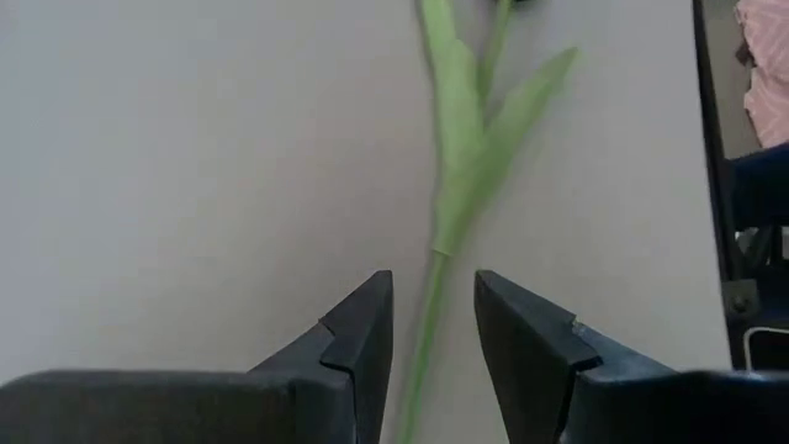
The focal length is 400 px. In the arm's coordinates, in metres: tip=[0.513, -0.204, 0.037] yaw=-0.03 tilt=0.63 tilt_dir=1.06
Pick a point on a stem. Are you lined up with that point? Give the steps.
Stem: pixel (423, 333)
Going straight down, the gripper lands at: (400, 297)
Offset right in the image: about 0.008 m
Offset up in the image: about -0.012 m
Image right, in the arm's axes = (cos(yaw), sin(yaw)) = (cos(-0.03), sin(-0.03)) = (1.000, -0.030)
Image up, in the arm's axes = (-sin(yaw), cos(yaw)) = (0.030, 1.000)
Move = offset right * image right + offset up * image up = 0.008 * (1.000, -0.030) + (-0.012) * (0.030, 1.000) = (0.008, -0.012) m
New position = tip + move = (0.513, -0.204) + (0.008, -0.012) = (0.521, -0.216) m
Distance to move = sqrt(0.008^2 + (-0.012)^2) = 0.014 m
Lined up (within 0.02 m)? 0.014 < 0.02, so yes
